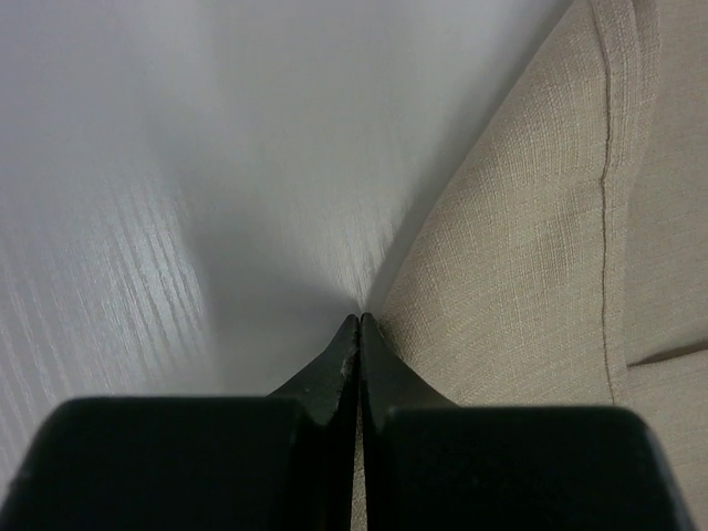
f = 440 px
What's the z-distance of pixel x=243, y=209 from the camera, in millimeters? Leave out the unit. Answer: 127
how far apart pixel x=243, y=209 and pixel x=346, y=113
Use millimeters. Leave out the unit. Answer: 42
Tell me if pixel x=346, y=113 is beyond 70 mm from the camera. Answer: yes
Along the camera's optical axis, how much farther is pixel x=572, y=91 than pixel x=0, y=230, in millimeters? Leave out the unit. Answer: 34
